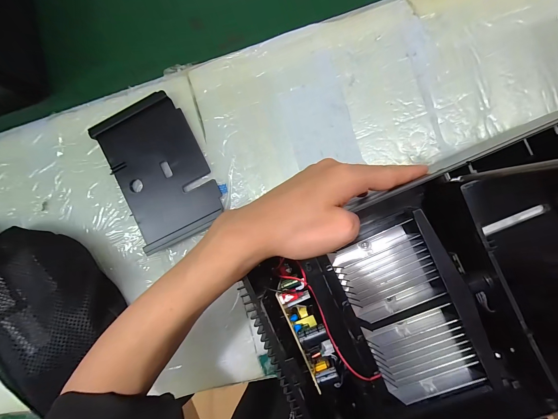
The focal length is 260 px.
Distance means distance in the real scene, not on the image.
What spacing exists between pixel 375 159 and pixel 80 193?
40.6cm

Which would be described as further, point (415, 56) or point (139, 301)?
point (415, 56)

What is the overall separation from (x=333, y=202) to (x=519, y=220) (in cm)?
28.5

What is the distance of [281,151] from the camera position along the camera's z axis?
0.335 metres

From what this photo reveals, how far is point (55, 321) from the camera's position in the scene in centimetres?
30.3

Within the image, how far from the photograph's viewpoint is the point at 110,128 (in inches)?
13.71

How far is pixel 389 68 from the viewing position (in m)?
0.321

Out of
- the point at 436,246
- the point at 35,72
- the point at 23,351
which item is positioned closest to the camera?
the point at 436,246

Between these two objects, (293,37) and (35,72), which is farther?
(35,72)

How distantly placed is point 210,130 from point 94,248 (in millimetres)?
226

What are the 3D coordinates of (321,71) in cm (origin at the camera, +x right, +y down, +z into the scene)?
(5.4, -17.3, 32.6)

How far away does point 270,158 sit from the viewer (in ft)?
1.100

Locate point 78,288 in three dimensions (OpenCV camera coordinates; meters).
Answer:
(-0.241, 0.095, 0.310)

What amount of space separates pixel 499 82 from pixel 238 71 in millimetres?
316

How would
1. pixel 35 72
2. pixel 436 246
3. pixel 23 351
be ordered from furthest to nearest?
pixel 35 72 → pixel 23 351 → pixel 436 246

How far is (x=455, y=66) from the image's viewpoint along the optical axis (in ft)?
1.026

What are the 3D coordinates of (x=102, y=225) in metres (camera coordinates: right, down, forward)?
(-0.246, 0.022, 0.359)

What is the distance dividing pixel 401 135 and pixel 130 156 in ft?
1.168

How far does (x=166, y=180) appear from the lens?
1.134 feet

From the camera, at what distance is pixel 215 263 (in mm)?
185

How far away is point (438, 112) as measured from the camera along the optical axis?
316 mm

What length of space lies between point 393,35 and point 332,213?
0.278 m
